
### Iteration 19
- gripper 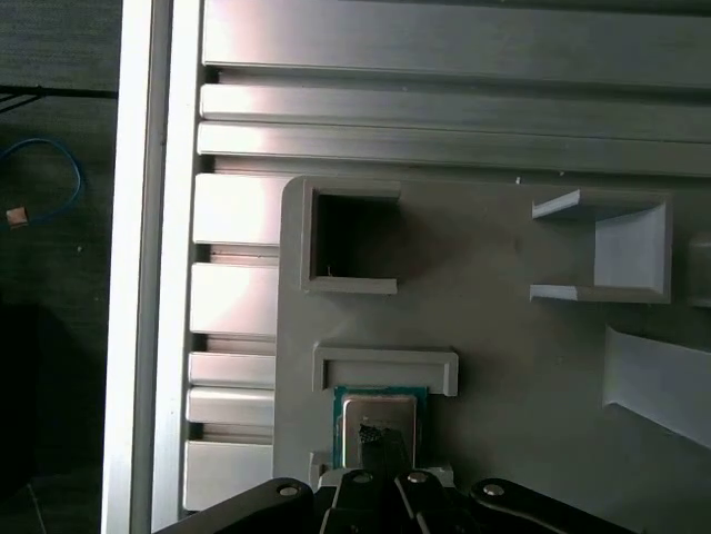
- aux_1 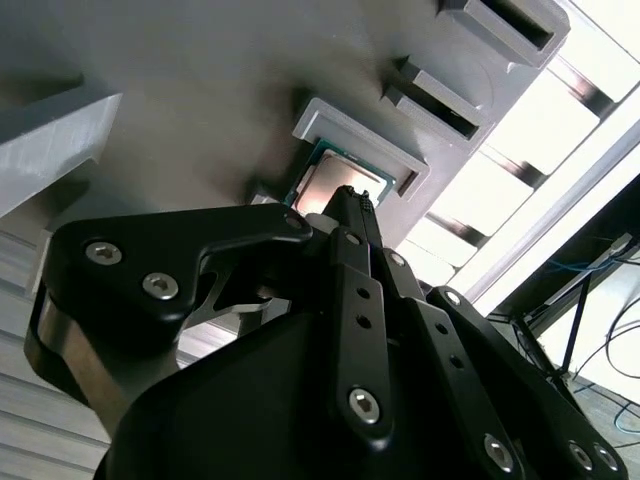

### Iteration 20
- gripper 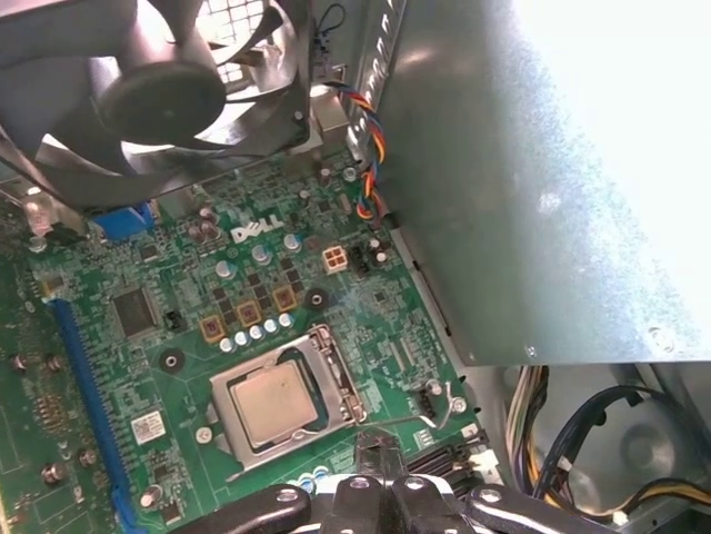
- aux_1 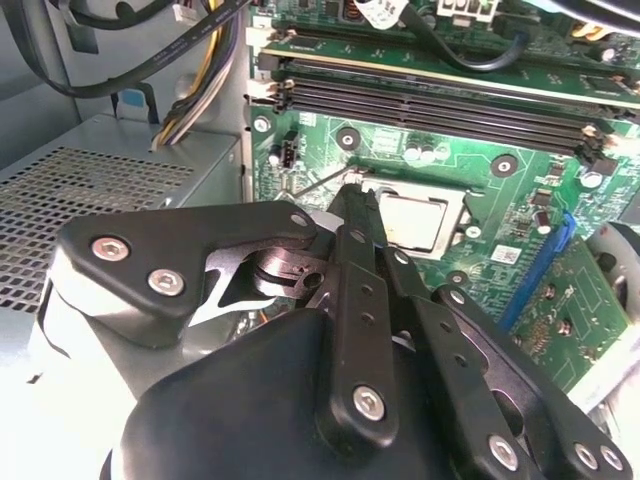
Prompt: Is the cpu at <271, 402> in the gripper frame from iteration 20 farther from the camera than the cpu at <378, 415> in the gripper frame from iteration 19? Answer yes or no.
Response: Yes.

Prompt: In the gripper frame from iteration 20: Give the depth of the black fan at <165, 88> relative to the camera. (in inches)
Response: About 4.8in.

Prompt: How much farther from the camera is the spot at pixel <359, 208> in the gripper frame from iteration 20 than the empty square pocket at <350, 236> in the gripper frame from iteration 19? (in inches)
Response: 1.8in.

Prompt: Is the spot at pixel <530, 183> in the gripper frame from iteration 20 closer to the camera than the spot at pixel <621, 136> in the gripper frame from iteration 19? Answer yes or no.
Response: Yes.

